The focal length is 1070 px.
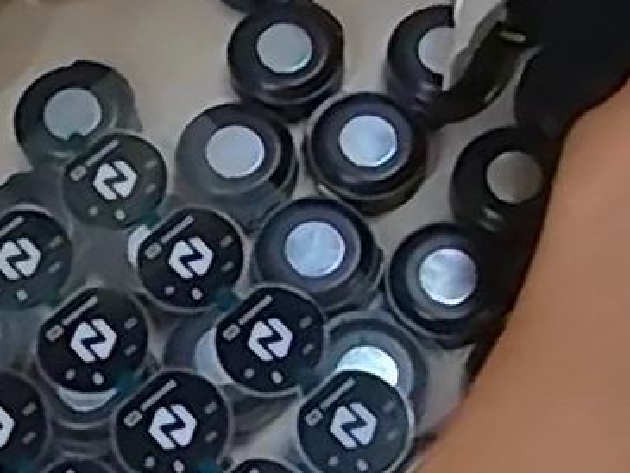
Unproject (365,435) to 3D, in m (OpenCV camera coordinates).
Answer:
(0.011, 0.044, 0.234)

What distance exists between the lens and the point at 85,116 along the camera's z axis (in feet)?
0.873

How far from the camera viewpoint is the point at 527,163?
10.13 inches

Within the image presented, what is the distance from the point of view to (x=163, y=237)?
253 mm

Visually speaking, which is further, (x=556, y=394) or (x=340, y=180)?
(x=340, y=180)

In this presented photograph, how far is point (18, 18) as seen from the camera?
0.938 feet

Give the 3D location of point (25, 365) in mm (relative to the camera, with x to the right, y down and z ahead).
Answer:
(-65, 29, 242)

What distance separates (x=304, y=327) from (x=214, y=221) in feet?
0.110

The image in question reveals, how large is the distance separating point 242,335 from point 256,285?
0.041 ft

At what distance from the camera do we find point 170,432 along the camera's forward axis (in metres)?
0.235

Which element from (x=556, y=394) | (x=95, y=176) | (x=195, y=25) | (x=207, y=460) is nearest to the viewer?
(x=556, y=394)

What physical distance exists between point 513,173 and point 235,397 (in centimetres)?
8.6

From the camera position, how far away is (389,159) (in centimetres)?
26.2

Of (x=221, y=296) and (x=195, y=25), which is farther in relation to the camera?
(x=195, y=25)

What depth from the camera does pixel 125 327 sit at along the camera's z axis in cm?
24.4

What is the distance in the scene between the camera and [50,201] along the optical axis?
0.257 m

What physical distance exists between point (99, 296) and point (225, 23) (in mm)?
86

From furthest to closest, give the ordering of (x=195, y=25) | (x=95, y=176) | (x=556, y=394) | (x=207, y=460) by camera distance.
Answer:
(x=195, y=25), (x=95, y=176), (x=207, y=460), (x=556, y=394)

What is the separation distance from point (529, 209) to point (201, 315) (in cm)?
8.2

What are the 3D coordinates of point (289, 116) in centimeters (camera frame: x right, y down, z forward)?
(-0.6, -3.0, 27.1)

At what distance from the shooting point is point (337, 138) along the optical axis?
0.860ft
